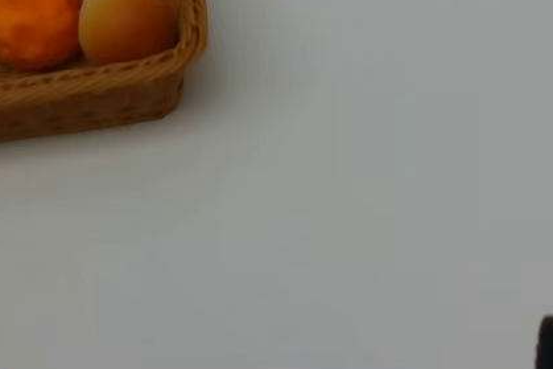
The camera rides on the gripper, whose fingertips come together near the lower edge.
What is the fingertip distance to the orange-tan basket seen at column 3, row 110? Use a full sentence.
The distance separating the orange-tan basket from the fingertips is 40.8 centimeters.
